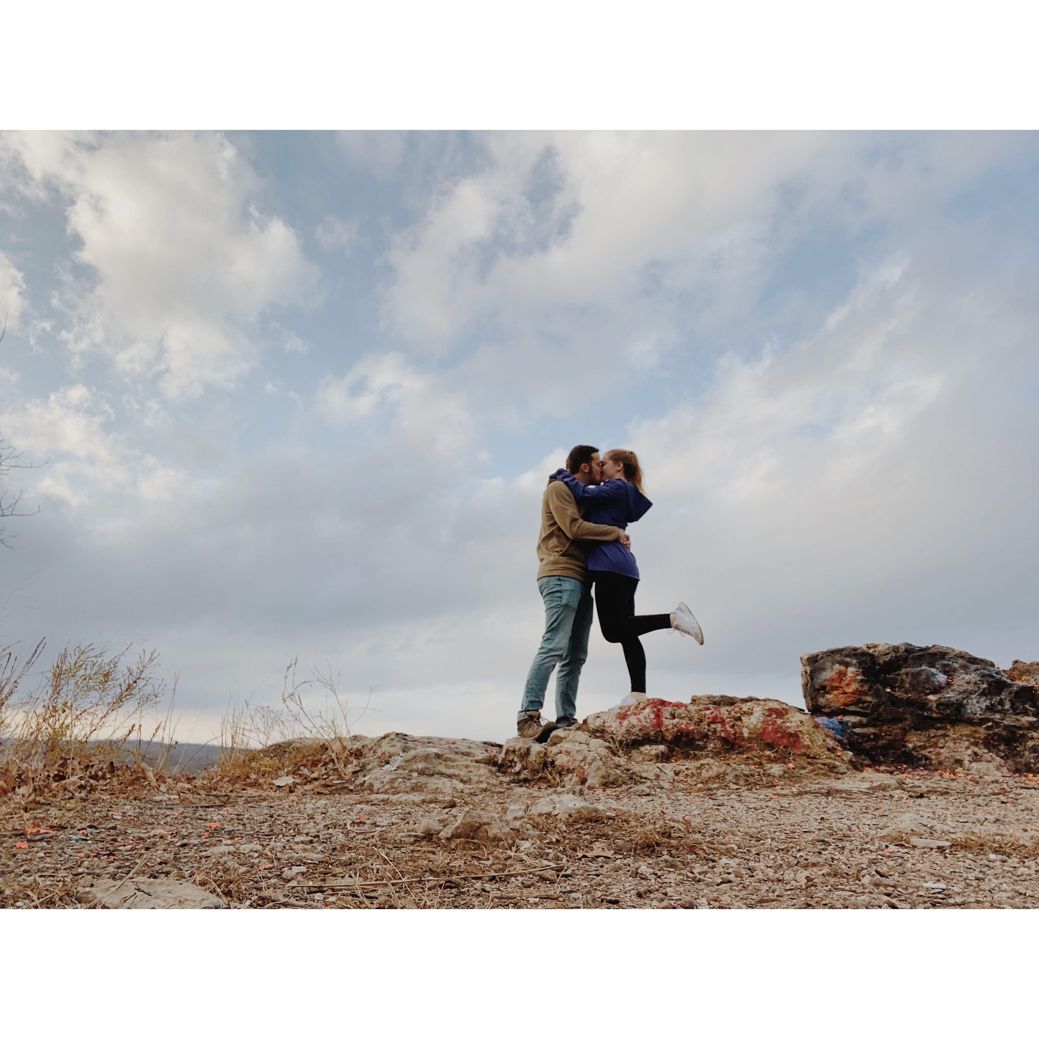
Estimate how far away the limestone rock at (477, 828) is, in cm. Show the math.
Endpoints: (441, 831), (516, 837)
True size ~ 34.6 cm
Apparent size = sqrt((516 - 441)**2 + (837 - 831)**2) = 75 px
Focal length ~ 730 px
Depth = focal length * true size / apparent size = 730 * 34.6 / 75 = 336.8 cm
